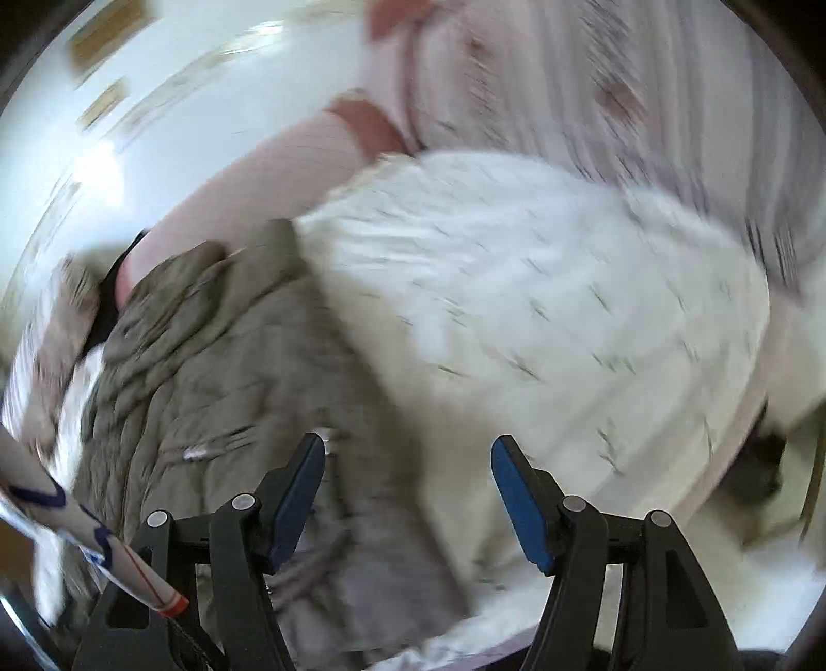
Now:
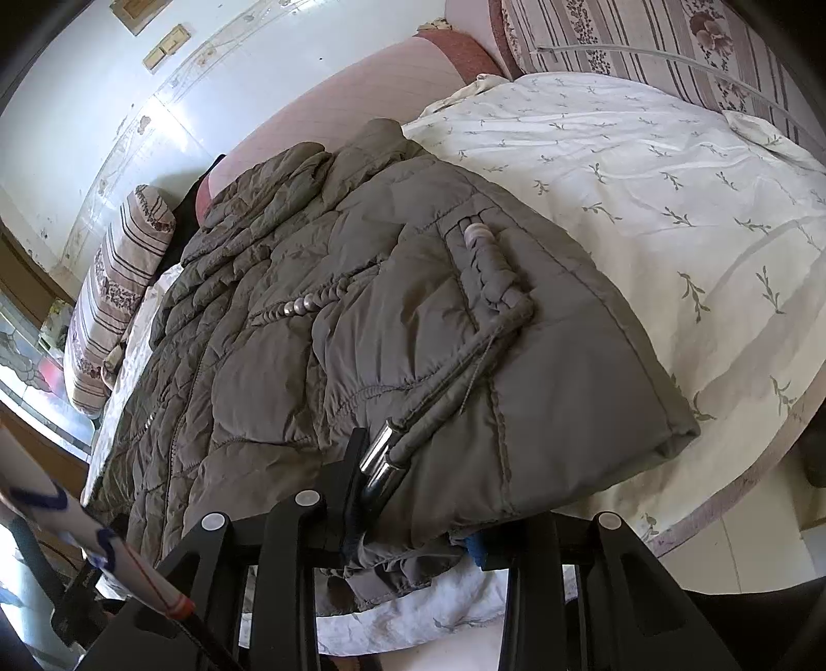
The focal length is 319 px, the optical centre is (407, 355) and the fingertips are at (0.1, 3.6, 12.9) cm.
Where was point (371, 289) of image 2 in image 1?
[244, 461]
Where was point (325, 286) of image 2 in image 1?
[214, 440]
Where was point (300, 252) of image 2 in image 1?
[197, 384]
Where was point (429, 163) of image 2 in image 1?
[303, 306]
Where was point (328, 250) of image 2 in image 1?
[219, 390]
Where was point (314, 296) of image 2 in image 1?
[206, 448]
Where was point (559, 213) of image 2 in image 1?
[405, 369]
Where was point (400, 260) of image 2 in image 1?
[267, 434]
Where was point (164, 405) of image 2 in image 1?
[102, 516]
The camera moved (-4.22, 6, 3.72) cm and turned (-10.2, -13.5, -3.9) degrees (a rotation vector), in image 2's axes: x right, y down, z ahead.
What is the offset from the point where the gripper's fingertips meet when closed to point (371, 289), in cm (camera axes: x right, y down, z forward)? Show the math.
Match in image 1: (244, 461)
Lens distortion: too large to triangulate
Depth by eye ≈ 14.9 cm
Right of the camera = (x - centre x) * depth / focal length = (371 - 407) * 14.9 / 319 = -1.7 cm
Down from the camera = (y - centre y) * depth / focal length = (289 - 355) * 14.9 / 319 = -3.1 cm
Offset = (right, down, depth) - fingertips = (-1.7, -3.1, 14.9) - (0.1, 3.6, 12.9) = (-1.8, -6.7, 2.0) cm
Would closing now pinch that exact spot? no
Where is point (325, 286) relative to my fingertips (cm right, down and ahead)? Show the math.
Match in image 1: (214, 440)
Lens distortion: too large to triangulate
Depth by eye ≈ 19.1 cm
Right of the camera ≈ -5.1 cm
Down from the camera ≈ -4.3 cm
Offset = (right, down, depth) - fingertips = (-5.1, -4.3, 19.1) - (0.1, 3.6, 12.9) = (-5.2, -7.9, 6.2) cm
Would closing now pinch that exact spot? no
